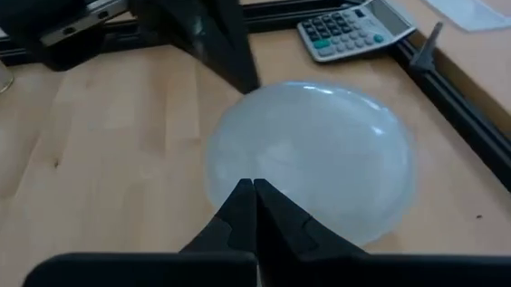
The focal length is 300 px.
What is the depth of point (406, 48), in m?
0.42
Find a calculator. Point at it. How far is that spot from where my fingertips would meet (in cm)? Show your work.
Where the fingertips would meet: pixel (252, 190), depth: about 10.9 cm
Calculator: pixel (344, 33), depth: about 45.1 cm
Forward = object depth - fingertip depth = 45.1 - 10.9 = 34.2 cm
Right of the fingertips: about 17.4 cm
Down from the fingertips: about -18.1 cm
Distance = sqrt(forward^2 + right^2 + down^2) = sqrt(34.2^2 + 17.4^2 + (-18.1)^2) = 42.4 cm
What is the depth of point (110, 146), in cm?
36.5
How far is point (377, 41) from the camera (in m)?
0.42
